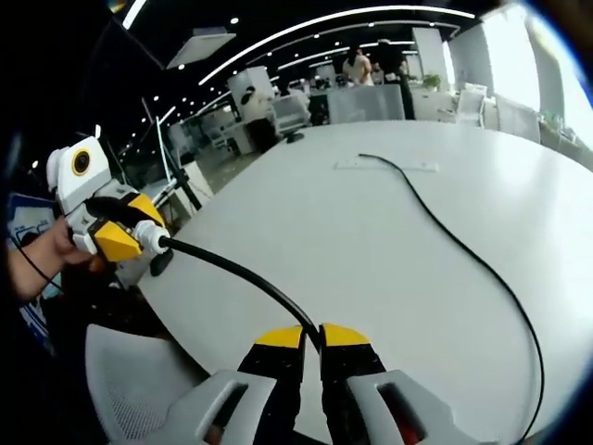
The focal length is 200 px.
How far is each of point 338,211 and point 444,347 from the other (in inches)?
12.52

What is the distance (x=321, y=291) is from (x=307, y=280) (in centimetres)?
3.3

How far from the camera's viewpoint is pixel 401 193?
391mm

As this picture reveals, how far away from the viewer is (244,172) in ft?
2.615

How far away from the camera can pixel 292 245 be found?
0.370 meters

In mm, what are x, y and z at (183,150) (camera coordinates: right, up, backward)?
(-3114, 2047, -4032)

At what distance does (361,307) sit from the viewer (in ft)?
0.786

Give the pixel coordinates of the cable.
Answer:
[242, 273]

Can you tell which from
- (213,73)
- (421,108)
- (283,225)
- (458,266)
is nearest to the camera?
(458,266)

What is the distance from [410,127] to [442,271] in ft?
2.563

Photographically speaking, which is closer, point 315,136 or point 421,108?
point 315,136

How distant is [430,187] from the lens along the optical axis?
377mm

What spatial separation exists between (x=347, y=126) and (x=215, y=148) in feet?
14.125

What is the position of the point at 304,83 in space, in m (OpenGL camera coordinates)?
(-0.020, 2.667, -2.850)

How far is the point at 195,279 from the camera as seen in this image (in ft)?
1.227

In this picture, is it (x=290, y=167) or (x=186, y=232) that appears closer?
(x=186, y=232)

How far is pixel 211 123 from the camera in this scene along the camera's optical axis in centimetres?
421.8

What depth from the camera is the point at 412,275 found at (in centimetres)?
24.7
